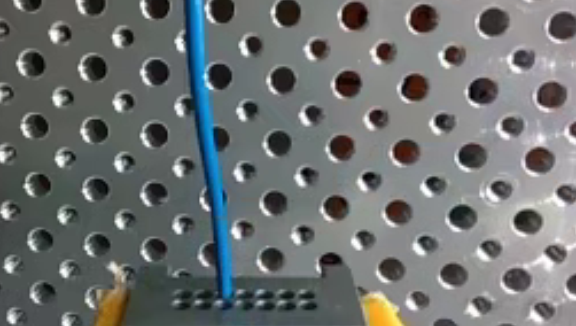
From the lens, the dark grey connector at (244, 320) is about 4.5in away.
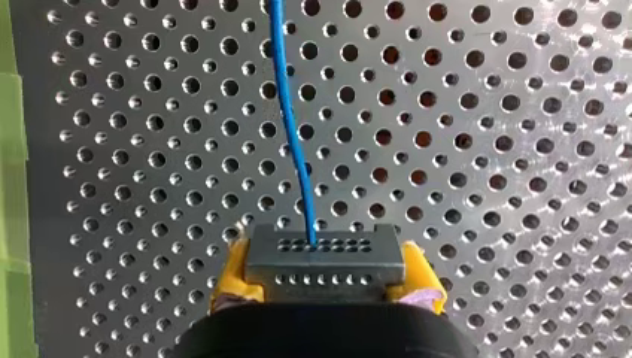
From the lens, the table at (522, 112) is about 8.8in away.
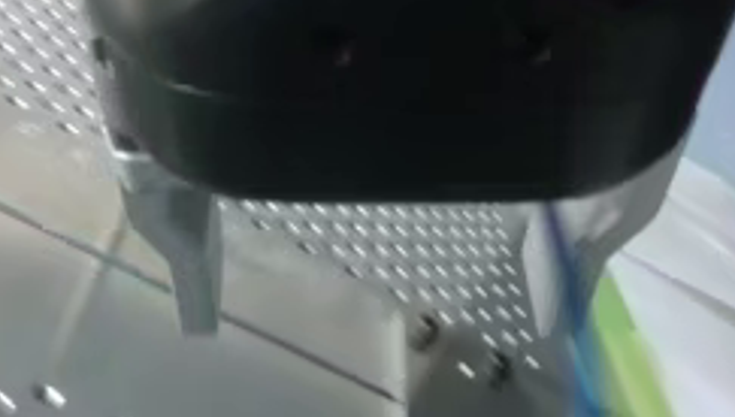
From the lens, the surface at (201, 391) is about 9.8in away.
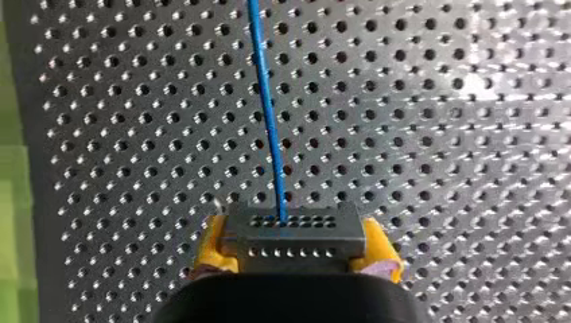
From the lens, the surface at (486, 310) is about 12.4in away.
